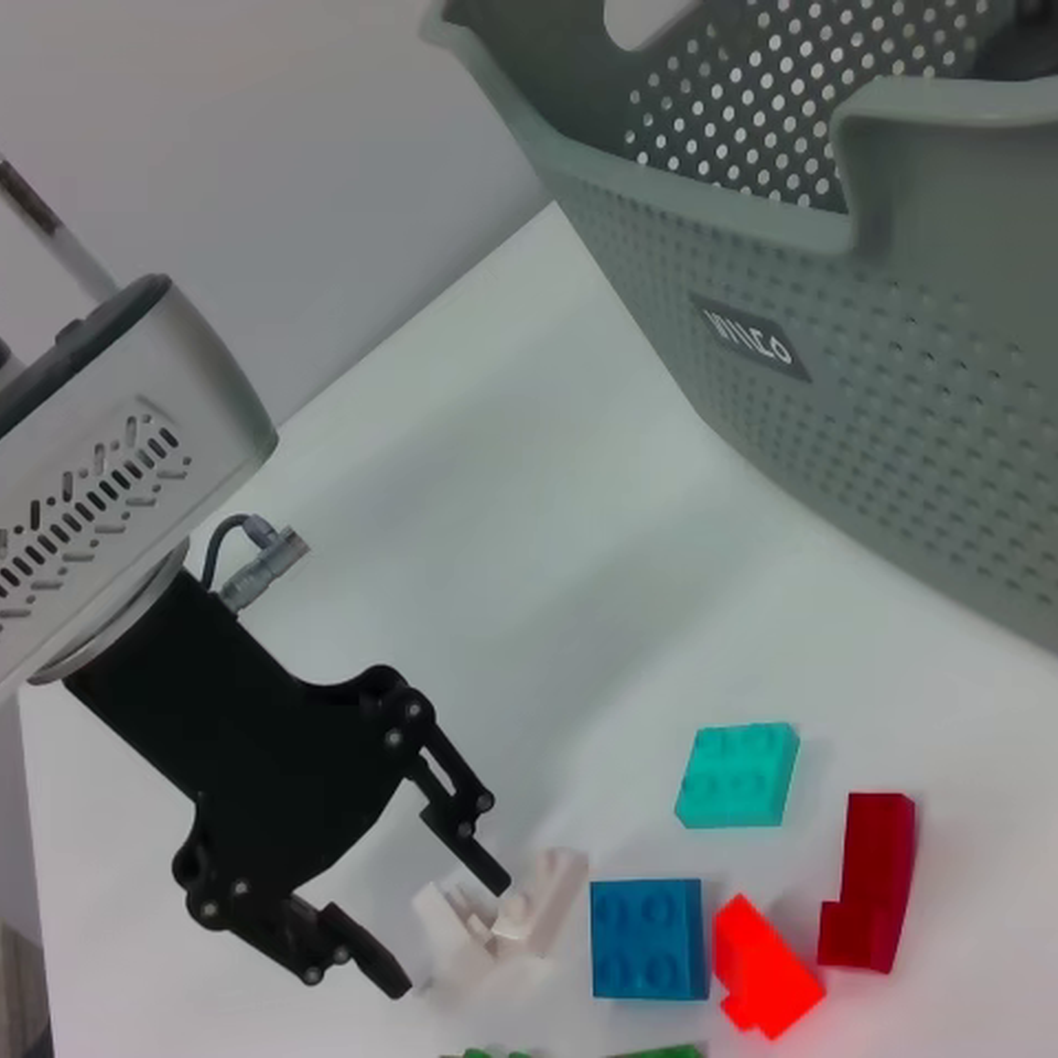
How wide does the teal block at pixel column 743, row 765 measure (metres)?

0.031 m.

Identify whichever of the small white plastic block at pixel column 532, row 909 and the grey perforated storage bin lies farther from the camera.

The small white plastic block.

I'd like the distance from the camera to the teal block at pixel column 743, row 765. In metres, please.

0.392 m.

